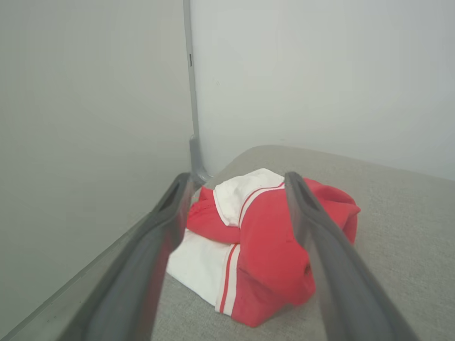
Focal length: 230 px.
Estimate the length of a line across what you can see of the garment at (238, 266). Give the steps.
Real span ≈ 17.5 cm
Edge pixels: (214, 189), (257, 325)
Apparent span = √((257 − 214)² + (325 − 189)²) = 143 px
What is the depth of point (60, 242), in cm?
51.1
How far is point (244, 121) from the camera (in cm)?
78.3
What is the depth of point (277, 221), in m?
0.21
